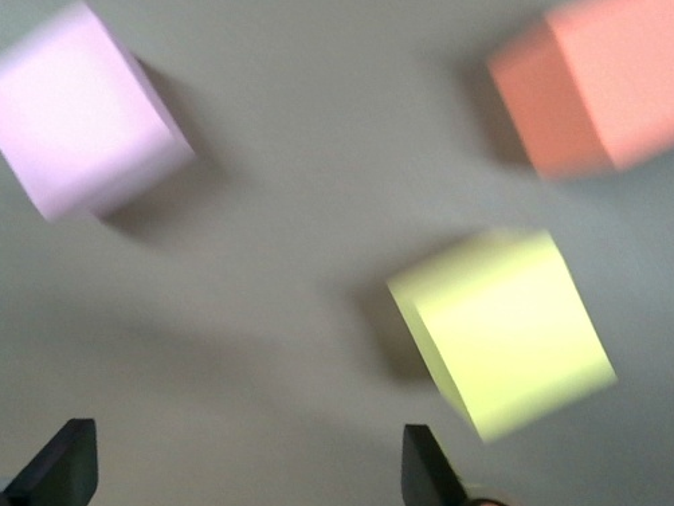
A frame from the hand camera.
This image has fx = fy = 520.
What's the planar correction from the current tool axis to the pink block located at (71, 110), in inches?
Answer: It's 2.9in left and 4.5in up.
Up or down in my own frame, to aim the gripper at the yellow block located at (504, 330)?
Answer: Move the gripper up.
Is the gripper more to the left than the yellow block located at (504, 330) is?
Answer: Yep.
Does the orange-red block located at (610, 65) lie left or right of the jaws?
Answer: Easy: right.
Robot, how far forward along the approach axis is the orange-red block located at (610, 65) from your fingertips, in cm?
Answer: Around 5.4cm forward.
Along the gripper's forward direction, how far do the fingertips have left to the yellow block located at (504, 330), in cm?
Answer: About 5.0cm, forward only.
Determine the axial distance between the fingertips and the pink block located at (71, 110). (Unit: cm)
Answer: About 5.3cm, forward only.
